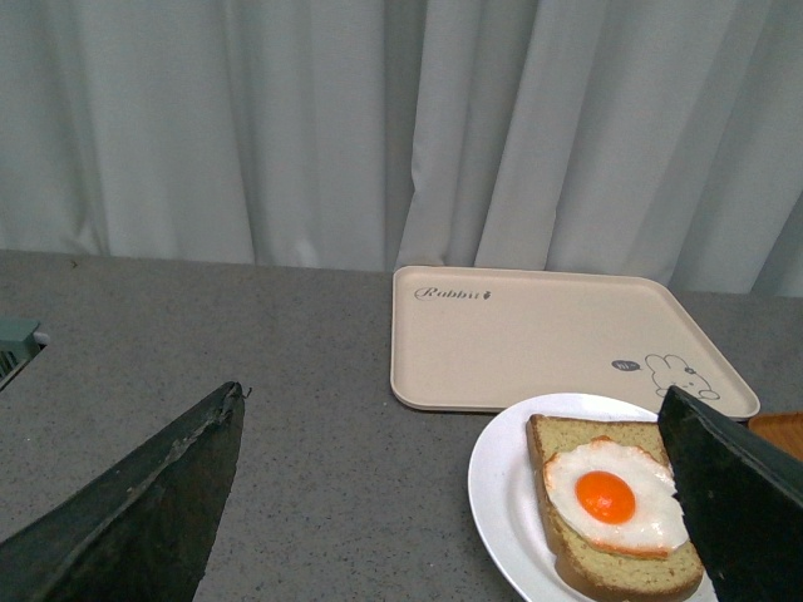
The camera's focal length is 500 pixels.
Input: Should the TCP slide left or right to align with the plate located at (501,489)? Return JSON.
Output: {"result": "right"}
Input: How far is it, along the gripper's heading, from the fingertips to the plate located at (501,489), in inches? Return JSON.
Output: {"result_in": 7.4}
